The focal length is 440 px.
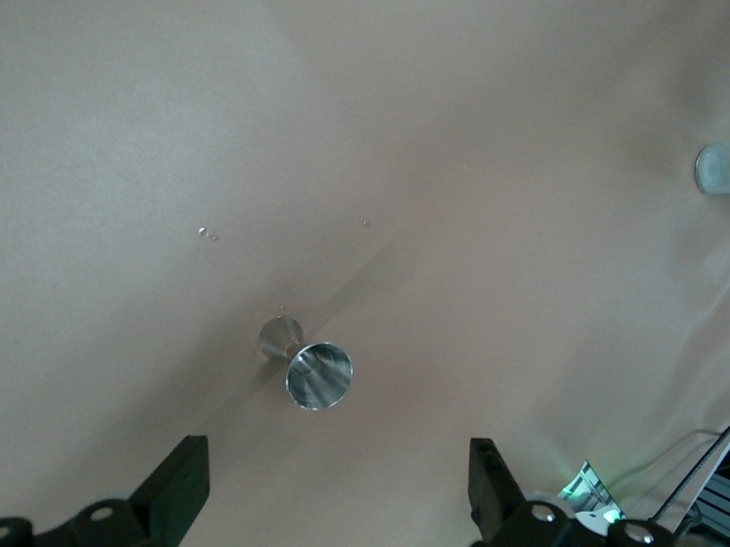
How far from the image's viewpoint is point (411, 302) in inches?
18.15

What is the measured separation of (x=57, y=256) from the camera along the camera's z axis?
0.333 metres

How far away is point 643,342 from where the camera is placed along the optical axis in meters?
0.617

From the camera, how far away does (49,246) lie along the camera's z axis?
331 millimetres

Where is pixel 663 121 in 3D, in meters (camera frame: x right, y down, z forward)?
(0.396, -0.212, 0.588)

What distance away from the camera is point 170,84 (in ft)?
1.156

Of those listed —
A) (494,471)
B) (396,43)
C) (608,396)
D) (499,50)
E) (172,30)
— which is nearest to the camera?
(494,471)

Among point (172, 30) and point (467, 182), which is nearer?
point (172, 30)

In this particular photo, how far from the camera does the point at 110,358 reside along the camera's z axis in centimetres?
35.4

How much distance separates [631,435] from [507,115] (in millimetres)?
483

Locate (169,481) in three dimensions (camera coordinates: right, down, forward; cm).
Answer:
(-5.5, 5.6, 12.0)

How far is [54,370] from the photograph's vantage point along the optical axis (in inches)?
13.38

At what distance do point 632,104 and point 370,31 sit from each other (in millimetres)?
368

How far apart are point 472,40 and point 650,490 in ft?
2.220

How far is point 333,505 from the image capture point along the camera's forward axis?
44.8cm

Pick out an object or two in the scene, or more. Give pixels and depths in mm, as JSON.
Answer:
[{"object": "jigger", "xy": [308, 367], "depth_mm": 307}]

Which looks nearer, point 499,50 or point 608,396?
point 499,50

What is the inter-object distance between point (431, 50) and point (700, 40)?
0.433 metres
